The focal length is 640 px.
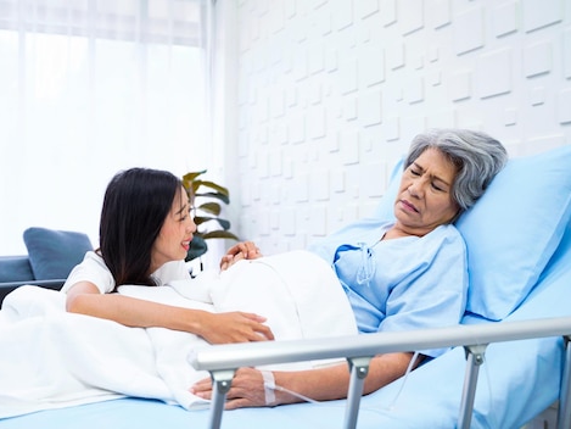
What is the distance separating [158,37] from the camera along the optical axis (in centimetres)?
456

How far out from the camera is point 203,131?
186 inches

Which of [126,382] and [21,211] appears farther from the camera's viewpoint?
[21,211]

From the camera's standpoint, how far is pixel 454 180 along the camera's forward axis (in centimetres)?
175

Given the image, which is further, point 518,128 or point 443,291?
point 518,128

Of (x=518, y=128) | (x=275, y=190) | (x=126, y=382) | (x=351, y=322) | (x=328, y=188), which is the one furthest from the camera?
(x=275, y=190)

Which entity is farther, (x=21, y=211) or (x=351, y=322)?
(x=21, y=211)

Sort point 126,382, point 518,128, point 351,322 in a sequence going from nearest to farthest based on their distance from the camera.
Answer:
point 126,382
point 351,322
point 518,128

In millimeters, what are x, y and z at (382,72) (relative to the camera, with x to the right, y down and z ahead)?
(439, -641, 2920)

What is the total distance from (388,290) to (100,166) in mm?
3203

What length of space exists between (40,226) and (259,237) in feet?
4.89

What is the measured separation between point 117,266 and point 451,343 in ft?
3.10

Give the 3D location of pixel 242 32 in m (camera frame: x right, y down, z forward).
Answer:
(-0.30, -1.29, 4.53)

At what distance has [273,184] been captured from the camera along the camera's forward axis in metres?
4.05

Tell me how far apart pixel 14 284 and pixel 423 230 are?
1657 mm

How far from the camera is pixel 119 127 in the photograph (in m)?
4.45

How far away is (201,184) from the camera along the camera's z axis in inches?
167

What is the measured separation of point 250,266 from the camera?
156 centimetres

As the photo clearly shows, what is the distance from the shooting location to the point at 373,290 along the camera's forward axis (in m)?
1.67

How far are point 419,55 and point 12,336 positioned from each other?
6.59 feet

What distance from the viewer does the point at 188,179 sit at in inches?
165

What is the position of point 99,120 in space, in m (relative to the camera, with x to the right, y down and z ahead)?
(-1.29, -0.66, 4.39)

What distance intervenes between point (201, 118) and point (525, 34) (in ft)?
9.50
